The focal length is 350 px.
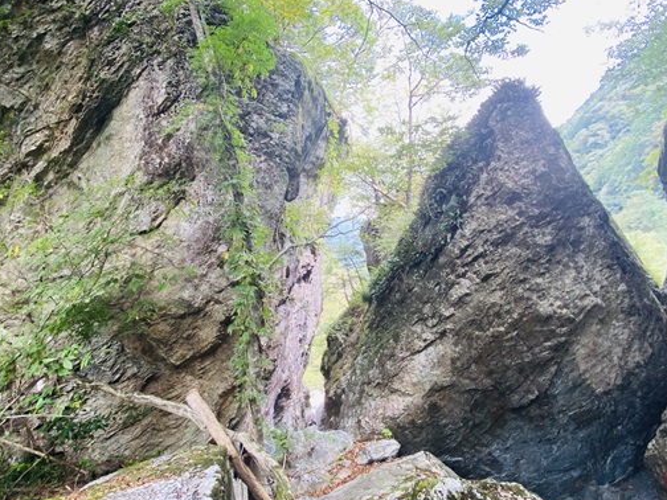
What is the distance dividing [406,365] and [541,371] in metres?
2.37

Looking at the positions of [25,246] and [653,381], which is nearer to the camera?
[25,246]

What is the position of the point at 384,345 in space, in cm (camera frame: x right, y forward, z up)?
(106, 740, -202)

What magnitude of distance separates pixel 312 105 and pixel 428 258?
4.76 metres

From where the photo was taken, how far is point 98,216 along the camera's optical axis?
3.71 meters

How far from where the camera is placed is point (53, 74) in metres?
5.90

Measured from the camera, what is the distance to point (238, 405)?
456 cm

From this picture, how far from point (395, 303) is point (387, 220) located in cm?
419

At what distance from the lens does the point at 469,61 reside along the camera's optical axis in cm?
523

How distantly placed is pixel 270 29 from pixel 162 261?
3.44 metres

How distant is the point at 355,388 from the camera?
24.8 ft

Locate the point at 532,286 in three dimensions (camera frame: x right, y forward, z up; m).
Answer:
(3.62, 6.44, -0.66)

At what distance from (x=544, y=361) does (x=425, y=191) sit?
13.7 ft

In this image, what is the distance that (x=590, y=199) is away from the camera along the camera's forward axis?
22.3 ft

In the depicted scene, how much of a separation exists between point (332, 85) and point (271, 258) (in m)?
9.01

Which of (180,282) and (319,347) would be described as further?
(319,347)

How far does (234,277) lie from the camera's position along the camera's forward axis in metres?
4.58

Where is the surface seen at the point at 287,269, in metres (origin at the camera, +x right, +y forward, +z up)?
(-1.03, 7.72, -0.42)

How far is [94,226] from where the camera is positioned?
391cm

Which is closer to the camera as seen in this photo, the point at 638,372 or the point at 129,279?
the point at 129,279

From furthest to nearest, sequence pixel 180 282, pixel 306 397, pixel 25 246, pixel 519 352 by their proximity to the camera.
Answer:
pixel 306 397 > pixel 519 352 > pixel 180 282 > pixel 25 246

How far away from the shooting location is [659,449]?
5763mm

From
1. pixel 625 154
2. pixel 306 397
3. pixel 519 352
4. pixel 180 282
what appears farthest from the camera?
pixel 625 154
